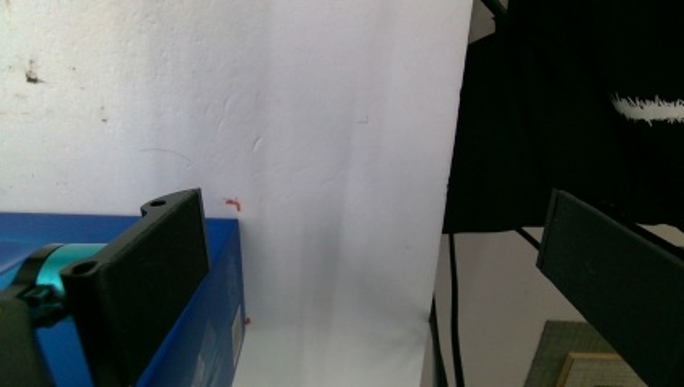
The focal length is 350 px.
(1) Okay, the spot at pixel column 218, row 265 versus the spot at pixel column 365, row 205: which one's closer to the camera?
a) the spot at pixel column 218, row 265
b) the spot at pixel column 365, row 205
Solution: a
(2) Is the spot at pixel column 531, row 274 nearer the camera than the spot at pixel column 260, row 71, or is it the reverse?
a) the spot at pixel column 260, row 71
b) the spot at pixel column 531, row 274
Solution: a
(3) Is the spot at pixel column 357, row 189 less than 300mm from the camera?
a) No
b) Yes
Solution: b
